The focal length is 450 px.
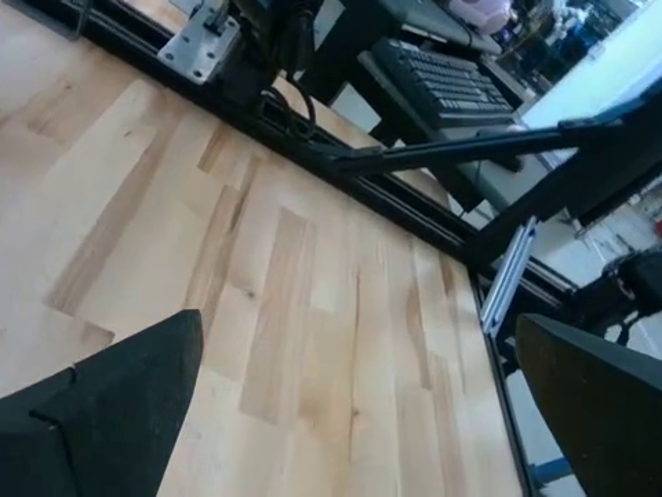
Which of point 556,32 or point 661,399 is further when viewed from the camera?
point 556,32

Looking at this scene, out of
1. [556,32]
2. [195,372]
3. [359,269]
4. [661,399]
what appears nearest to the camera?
[661,399]

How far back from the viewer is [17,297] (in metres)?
0.24

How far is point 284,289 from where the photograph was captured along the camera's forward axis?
1.221 feet

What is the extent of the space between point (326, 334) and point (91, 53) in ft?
1.10

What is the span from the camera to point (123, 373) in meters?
0.07

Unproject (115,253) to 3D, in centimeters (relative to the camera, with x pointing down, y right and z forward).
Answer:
(0.3, -14.6, 29.7)

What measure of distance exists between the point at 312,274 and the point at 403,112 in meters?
0.37

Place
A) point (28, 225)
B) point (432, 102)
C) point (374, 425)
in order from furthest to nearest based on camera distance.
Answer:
point (432, 102) → point (374, 425) → point (28, 225)

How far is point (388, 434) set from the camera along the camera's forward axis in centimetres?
34.2

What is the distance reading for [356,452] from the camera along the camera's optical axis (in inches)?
12.42

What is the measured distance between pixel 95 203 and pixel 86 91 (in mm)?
127

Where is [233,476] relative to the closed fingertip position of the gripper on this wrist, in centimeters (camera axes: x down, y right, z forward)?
(11.2, -6.4, 14.5)

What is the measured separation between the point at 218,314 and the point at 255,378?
0.174 ft

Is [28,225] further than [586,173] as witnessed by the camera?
No

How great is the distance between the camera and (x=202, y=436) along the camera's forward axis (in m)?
0.26

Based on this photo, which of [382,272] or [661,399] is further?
[382,272]

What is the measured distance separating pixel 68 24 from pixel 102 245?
252mm

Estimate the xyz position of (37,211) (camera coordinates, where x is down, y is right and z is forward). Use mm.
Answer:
(-23, -188, 281)

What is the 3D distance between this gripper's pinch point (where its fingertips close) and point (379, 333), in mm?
307

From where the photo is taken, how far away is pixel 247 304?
1.110 ft

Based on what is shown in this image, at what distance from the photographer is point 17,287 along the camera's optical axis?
245mm

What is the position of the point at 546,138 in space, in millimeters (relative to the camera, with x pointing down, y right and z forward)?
(-116, 229, 478)

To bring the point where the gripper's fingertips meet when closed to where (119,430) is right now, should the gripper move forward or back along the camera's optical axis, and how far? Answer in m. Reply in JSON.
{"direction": "back", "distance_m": 0.039}

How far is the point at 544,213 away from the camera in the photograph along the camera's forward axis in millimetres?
533

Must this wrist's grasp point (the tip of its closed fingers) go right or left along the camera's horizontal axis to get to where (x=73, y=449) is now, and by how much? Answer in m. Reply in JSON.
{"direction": "left", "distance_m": 0.043}

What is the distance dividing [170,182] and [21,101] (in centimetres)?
12.0
